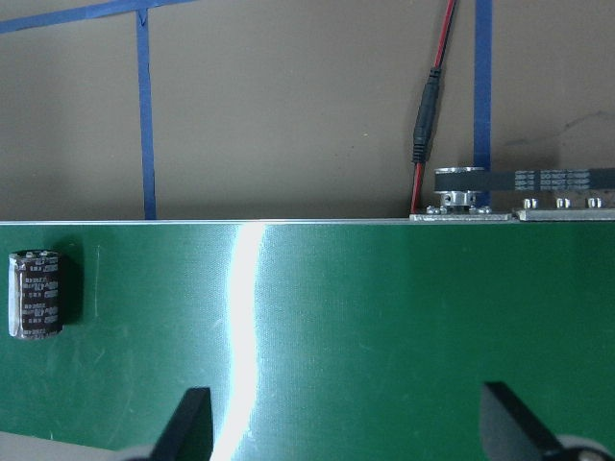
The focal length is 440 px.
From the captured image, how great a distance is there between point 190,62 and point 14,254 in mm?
177

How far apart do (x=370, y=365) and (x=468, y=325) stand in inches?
2.23

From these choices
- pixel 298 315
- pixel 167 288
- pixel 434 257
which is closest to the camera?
pixel 434 257

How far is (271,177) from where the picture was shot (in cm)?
31.7

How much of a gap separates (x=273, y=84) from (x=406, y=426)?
0.769 feet

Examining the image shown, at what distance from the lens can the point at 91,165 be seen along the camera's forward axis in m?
0.36

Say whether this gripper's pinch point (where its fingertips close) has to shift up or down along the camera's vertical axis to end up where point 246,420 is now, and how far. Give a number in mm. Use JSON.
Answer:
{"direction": "down", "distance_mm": 55}

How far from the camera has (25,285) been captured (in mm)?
277

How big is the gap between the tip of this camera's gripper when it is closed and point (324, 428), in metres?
0.11

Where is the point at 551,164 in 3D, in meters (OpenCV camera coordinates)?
(0.145, -0.038, 0.270)

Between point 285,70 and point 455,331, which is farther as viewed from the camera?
point 285,70

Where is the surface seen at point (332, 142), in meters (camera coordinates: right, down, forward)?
(0.013, -0.058, 0.304)

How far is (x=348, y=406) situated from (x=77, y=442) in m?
0.19

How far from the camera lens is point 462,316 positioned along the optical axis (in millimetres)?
227

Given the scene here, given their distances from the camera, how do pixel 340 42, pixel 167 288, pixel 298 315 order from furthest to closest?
pixel 340 42 → pixel 167 288 → pixel 298 315

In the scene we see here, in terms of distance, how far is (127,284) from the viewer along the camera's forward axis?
11.04 inches

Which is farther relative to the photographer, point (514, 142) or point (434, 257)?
point (514, 142)

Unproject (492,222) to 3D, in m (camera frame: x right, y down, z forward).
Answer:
(0.088, -0.003, 0.218)

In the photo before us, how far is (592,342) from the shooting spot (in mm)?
212

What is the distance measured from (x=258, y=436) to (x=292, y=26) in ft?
0.88

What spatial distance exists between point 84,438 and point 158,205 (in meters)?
0.17

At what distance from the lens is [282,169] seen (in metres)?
0.31

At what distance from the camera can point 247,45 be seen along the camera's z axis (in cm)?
31.4

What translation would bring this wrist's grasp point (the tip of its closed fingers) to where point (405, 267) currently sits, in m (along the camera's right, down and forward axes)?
(0.038, -0.039, 0.073)

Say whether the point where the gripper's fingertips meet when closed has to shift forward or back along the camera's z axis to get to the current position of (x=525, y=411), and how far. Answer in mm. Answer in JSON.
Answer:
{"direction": "back", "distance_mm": 36}

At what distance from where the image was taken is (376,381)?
0.24 m

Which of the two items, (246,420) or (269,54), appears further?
(269,54)
